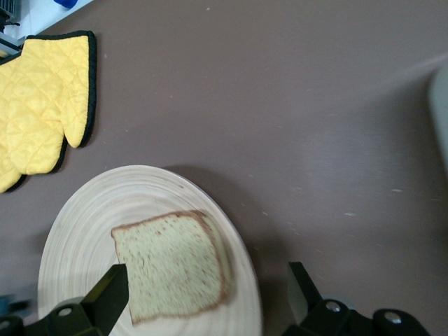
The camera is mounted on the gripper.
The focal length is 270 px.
Which way is the plate at 128,194 from the gripper, left or right?
=> left
i need the depth for the plate at 128,194
Report lengths in inches.
=> 13.2
My hand camera: how far up or down to the plate at 128,194 from my aim? Report lengths in inches. Use signs: + is up.
=> +0.3
